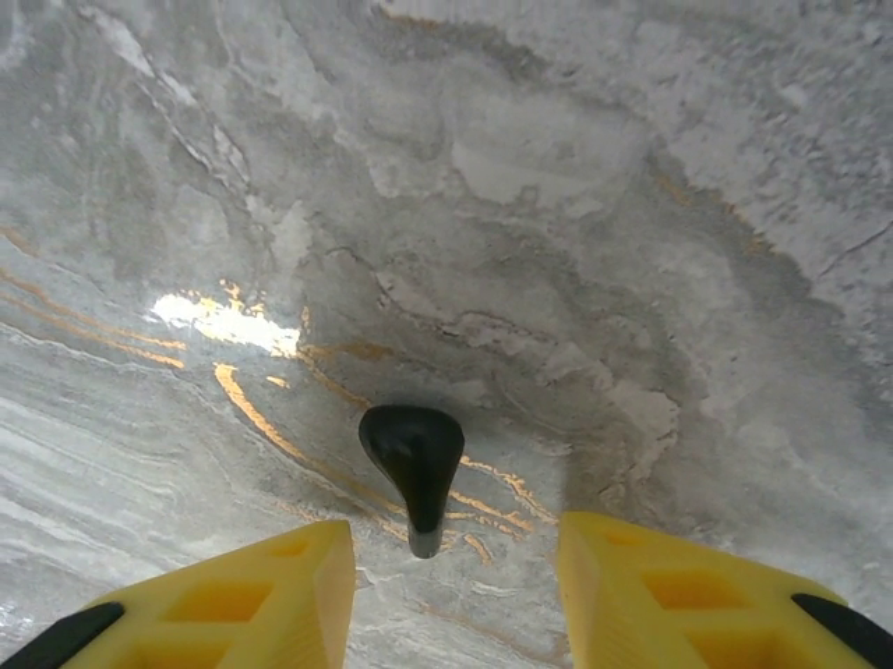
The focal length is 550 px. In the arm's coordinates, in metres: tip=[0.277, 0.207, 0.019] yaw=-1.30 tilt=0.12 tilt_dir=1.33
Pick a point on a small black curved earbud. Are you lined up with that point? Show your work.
Small black curved earbud: pixel (413, 442)
Spot straight below the gripper: (458, 517)
Offset right in the picture: about -0.006 m
Offset up in the picture: about 0.022 m
Picture right, in the arm's axes = (cos(yaw), sin(yaw)) = (cos(-1.30), sin(-1.30)) = (0.267, -0.964)
Picture up, in the arm's axes = (-sin(yaw), cos(yaw)) = (0.964, 0.267)
Move = offset right * picture right + offset up * picture up = -0.006 * (0.267, -0.964) + 0.022 * (0.964, 0.267) = (0.020, 0.012) m
Goal = tip + move = (0.277, 0.207) + (0.020, 0.012) = (0.297, 0.219) m
Distance to move = sqrt(0.020^2 + 0.012^2) = 0.023 m
Lined up (within 0.02 m)? 0.023 >= 0.02, so no
